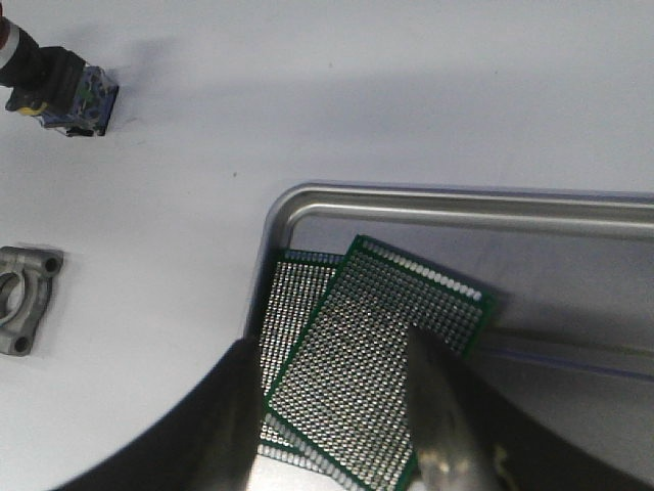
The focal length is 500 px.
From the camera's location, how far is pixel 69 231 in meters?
0.27

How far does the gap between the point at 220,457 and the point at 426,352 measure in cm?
4.4

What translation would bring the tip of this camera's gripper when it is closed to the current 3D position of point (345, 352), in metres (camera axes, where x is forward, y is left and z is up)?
(0.077, -0.005, -0.014)

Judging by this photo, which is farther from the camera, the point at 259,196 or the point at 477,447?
the point at 259,196

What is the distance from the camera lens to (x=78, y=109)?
27.0 centimetres

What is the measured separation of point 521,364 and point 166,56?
24.3 centimetres

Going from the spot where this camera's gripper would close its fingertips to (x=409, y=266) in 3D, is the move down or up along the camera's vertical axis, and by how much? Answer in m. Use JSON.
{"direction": "up", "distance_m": 0.019}

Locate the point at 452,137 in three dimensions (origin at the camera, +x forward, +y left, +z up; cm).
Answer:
(20.8, -5.3, 4.0)

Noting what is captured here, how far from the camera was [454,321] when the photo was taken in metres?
0.18

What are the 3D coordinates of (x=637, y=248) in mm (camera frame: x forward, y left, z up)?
(169, -104, -5)

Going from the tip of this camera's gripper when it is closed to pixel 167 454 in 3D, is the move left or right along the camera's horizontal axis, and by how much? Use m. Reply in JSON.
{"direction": "left", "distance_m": 0.025}

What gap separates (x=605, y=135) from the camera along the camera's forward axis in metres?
0.19

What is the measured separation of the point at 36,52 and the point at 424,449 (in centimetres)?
25.4

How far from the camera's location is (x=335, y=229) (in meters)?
0.21

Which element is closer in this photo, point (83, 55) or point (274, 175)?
point (274, 175)

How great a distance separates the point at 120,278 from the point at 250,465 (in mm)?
174

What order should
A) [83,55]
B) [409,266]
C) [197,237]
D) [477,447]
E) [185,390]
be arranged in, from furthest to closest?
1. [83,55]
2. [197,237]
3. [185,390]
4. [409,266]
5. [477,447]

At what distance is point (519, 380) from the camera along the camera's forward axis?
6.67 inches

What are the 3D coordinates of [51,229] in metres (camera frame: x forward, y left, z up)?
(0.279, 0.150, 0.002)

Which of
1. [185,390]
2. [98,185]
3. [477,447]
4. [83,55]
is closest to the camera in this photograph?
[477,447]

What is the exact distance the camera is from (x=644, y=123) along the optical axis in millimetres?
182

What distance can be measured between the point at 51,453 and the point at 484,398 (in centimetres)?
22.6

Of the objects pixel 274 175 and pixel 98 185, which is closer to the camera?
pixel 274 175

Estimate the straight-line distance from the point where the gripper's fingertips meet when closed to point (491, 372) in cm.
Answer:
8.0

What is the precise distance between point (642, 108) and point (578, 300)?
75 mm

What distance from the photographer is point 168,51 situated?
28.9cm

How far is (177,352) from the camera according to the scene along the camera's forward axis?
0.740 ft
